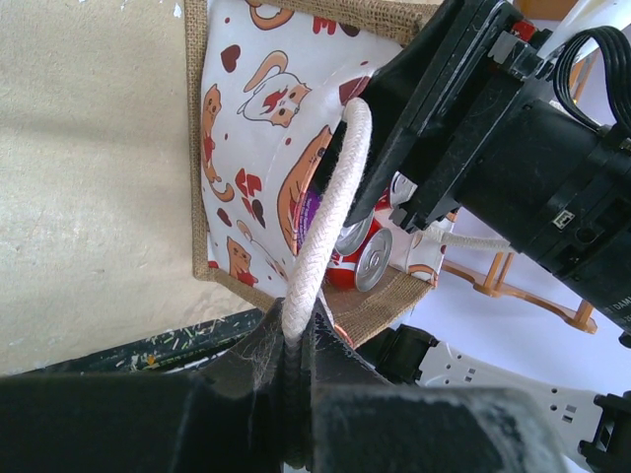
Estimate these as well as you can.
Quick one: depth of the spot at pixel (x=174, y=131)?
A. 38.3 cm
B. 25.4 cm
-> B.
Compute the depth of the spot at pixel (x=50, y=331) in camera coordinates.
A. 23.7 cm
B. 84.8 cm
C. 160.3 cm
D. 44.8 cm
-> A.
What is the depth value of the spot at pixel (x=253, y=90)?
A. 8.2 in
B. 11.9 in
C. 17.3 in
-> A.
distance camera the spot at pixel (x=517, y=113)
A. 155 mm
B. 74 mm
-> A.
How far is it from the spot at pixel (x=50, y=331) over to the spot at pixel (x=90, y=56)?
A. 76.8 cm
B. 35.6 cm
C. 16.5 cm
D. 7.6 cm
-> C.
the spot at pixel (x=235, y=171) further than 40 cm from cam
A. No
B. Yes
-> A.
